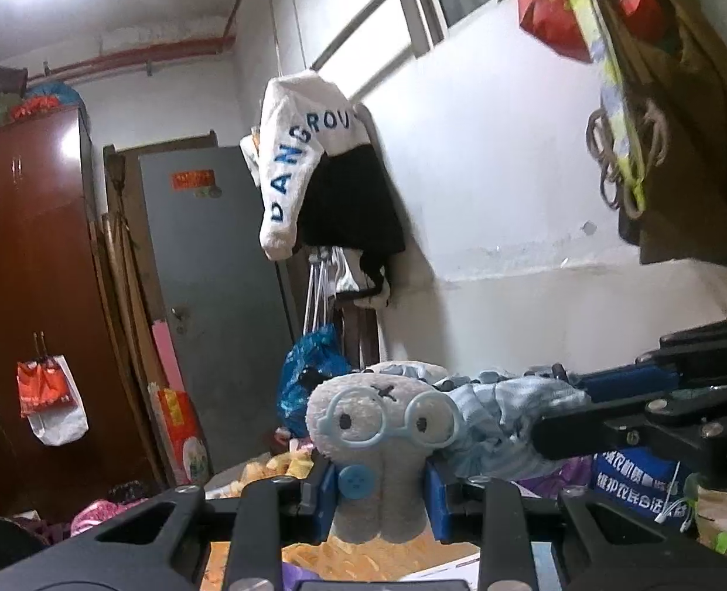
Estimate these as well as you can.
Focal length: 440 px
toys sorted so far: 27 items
Operator: Compare the depth of the grey plush toy at column 379, row 449 and pixel column 268, row 433; which is closer to the camera?
Robot: The grey plush toy at column 379, row 449.
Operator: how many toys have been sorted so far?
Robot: 27 items
Operator: Is the camera closer to pixel column 365, row 421 than to pixel column 160, row 393? True or false?
Robot: True.
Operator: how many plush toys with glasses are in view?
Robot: There is one plush toy with glasses.
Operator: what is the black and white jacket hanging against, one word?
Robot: Wall
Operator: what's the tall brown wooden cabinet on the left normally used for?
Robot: It's normally used for storing clothes and other household items.
Operator: distance camera the grey door at column 215, row 296
Robot: ~2.56 m.
